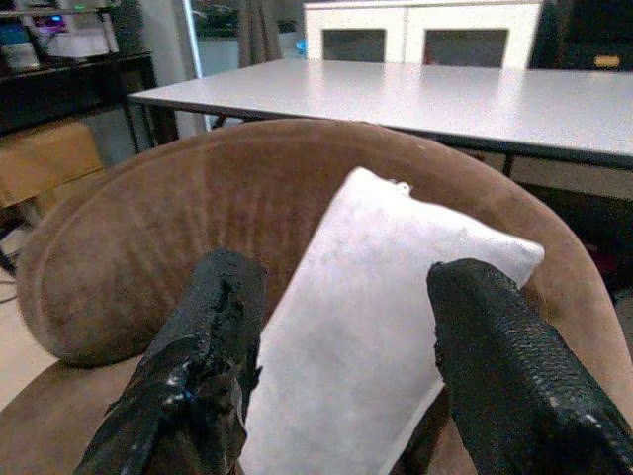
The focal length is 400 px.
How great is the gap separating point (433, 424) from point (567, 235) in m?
0.256

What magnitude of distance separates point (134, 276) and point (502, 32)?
1.104 metres

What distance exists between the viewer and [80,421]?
0.584m

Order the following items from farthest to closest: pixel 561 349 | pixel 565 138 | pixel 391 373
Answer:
pixel 565 138
pixel 391 373
pixel 561 349

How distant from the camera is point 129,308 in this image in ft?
2.221

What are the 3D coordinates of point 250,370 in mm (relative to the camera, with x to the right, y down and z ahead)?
(-13, 25, 76)

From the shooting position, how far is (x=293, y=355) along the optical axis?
0.445 m

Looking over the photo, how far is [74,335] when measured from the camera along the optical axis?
64.9 cm

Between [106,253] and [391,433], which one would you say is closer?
[391,433]

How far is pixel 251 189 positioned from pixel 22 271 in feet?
1.250

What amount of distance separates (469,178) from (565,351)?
493mm

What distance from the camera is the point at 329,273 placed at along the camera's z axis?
436 mm

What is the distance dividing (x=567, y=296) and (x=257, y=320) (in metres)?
0.402

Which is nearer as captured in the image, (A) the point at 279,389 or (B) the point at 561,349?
(B) the point at 561,349

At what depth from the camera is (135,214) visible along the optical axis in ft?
2.175

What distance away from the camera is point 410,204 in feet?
1.369

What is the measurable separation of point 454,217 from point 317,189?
26.5cm

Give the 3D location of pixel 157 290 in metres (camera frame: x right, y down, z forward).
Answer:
(-0.276, 0.094, 0.690)

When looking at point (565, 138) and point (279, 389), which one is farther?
point (565, 138)

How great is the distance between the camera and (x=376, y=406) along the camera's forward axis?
1.276ft

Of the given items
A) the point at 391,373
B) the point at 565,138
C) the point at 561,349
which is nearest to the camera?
the point at 561,349

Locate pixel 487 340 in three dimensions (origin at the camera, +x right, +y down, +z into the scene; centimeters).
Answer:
(2.9, 1.8, 7.0)

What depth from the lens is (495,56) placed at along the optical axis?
3.708 feet
